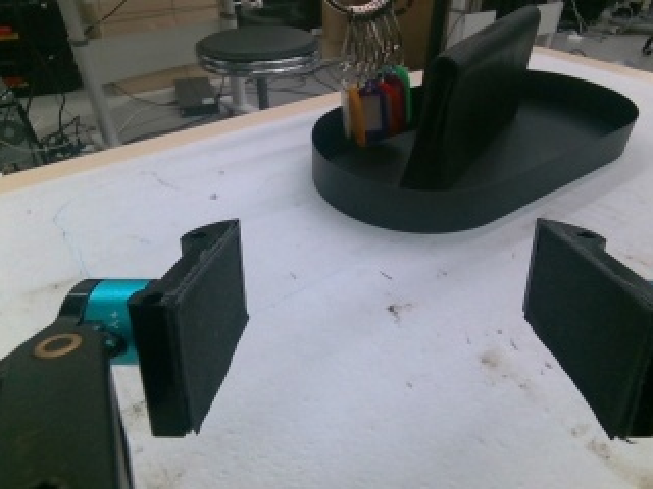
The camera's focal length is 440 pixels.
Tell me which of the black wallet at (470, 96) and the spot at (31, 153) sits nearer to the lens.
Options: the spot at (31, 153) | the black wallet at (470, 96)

the black wallet at (470, 96)

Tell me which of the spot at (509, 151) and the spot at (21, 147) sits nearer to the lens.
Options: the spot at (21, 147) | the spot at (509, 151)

the spot at (509, 151)

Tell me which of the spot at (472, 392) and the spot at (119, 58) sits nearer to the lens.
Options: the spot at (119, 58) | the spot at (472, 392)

the spot at (472, 392)

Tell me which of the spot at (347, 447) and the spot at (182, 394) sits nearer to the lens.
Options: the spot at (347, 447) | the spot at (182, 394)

the spot at (182, 394)

